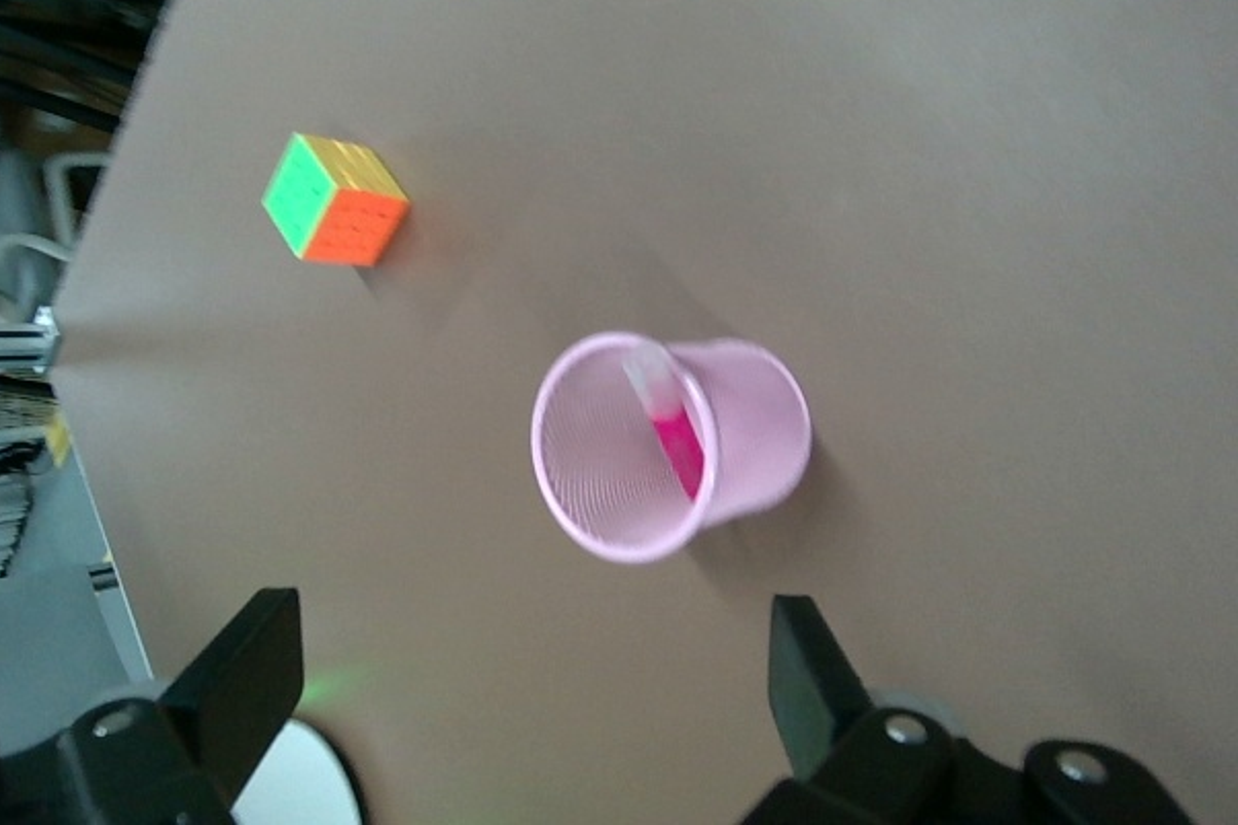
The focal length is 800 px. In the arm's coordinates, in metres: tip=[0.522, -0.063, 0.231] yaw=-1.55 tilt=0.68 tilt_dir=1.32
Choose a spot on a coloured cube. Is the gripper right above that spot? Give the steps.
Coloured cube: at (332, 202)
Going straight down, the gripper lands at: (889, 511)
Error right in the image ≈ -0.313 m
Error up in the image ≈ 0.177 m
Image right, in the arm's axes = (cos(yaw), sin(yaw)) = (cos(-1.55), sin(-1.55)) = (0.021, -1.000)
Image up, in the arm's axes = (-sin(yaw), cos(yaw)) = (1.000, 0.021)
Move = error right × image right + error up × image up = -0.313 × (0.021, -1.000) + 0.177 × (1.000, 0.021) = (0.170, 0.317) m
New position = tip + move = (0.522, -0.063) + (0.170, 0.317) = (0.692, 0.254) m
Distance to move = √(0.170² + 0.317²) = 0.360 m
Lined up (within 0.02 m)? 0.360 ≥ 0.02, so no
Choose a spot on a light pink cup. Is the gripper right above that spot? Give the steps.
Light pink cup: at (766, 435)
Going straight down, the gripper lands at: (889, 511)
Error right in the image ≈ -0.035 m
Error up in the image ≈ 0.035 m
Image right, in the arm's axes = (cos(yaw), sin(yaw)) = (cos(-1.55), sin(-1.55)) = (0.021, -1.000)
Image up, in the arm's axes = (-sin(yaw), cos(yaw)) = (1.000, 0.021)
Move = error right × image right + error up × image up = -0.035 × (0.021, -1.000) + 0.035 × (1.000, 0.021) = (0.034, 0.036) m
New position = tip + move = (0.522, -0.063) + (0.034, 0.036) = (0.556, -0.027) m
Distance to move = √(0.034² + 0.036²) = 0.050 m
Lined up (within 0.02 m)? 0.050 ≥ 0.02, so no
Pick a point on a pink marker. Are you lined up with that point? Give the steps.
Pink marker: at (677, 447)
Going straight down, the gripper lands at: (889, 511)
Error right in the image ≈ -0.068 m
Error up in the image ≈ 0.029 m
Image right, in the arm's axes = (cos(yaw), sin(yaw)) = (cos(-1.55), sin(-1.55)) = (0.021, -1.000)
Image up, in the arm's axes = (-sin(yaw), cos(yaw)) = (1.000, 0.021)
Move = error right × image right + error up × image up = -0.068 × (0.021, -1.000) + 0.029 × (1.000, 0.021) = (0.028, 0.069) m
New position = tip + move = (0.522, -0.063) + (0.028, 0.069) = (0.550, 0.006) m
Distance to move = √(0.028² + 0.069²) = 0.074 m
Lined up (within 0.02 m)? 0.074 ≥ 0.02, so no
